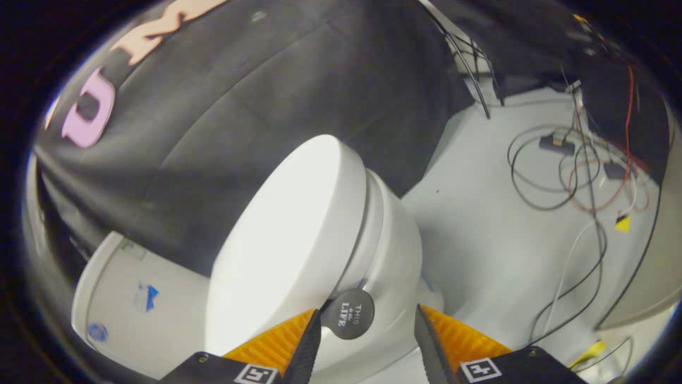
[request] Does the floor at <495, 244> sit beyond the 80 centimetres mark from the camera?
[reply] No
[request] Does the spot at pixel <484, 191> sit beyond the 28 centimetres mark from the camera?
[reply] Yes
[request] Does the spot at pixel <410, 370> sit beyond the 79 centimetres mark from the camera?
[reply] No
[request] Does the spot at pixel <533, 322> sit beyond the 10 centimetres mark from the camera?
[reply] Yes
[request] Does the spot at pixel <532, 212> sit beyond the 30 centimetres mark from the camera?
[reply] Yes
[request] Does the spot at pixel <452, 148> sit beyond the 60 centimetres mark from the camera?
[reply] Yes
